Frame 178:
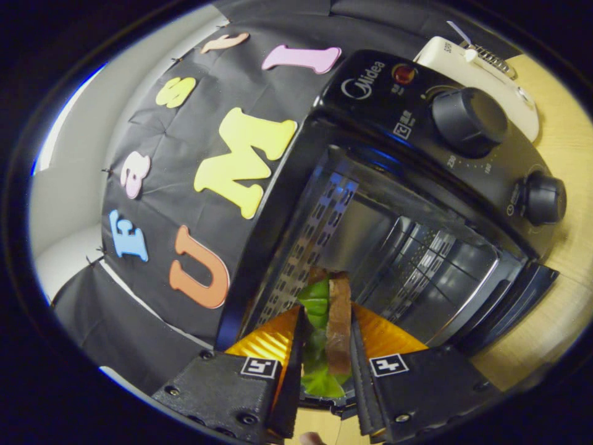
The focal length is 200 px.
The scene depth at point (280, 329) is 10.4 cm.
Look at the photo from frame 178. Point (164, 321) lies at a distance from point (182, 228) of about 68.0 cm.
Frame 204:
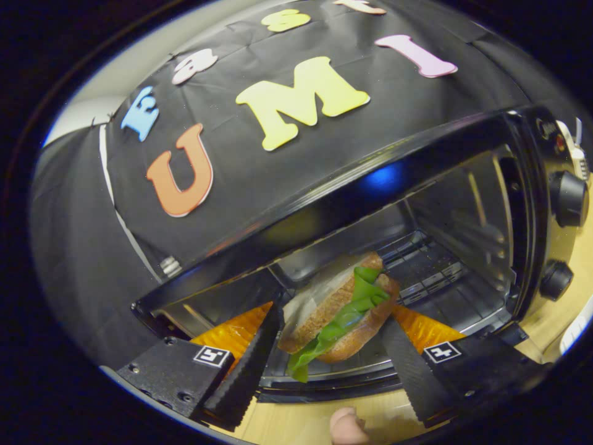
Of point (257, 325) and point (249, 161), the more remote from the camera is point (249, 161).
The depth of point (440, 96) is 35.7 cm.
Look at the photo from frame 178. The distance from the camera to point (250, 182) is 58.4 cm.
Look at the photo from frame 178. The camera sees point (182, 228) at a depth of 66.5 cm.
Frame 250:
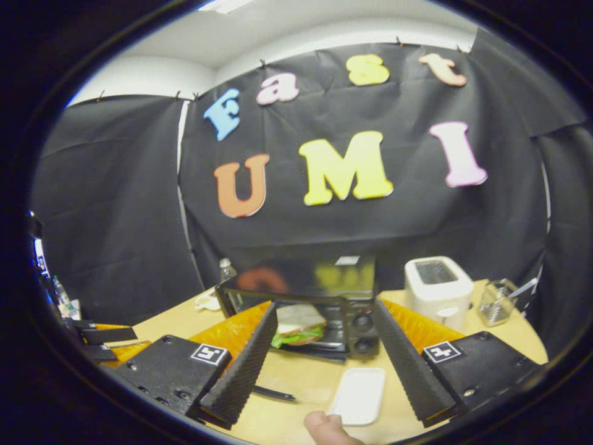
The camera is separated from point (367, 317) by 27.2 cm.
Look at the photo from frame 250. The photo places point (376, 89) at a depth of 63.3 cm.
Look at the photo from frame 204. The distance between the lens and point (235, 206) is 58.5 cm.
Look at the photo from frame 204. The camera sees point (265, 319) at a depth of 11.5 cm.
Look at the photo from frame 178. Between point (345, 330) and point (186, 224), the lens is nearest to point (345, 330).
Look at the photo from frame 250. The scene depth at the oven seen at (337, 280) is 37.4 cm.
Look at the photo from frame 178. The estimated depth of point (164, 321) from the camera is 78.4 cm.
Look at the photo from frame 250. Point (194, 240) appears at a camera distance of 110.9 cm.
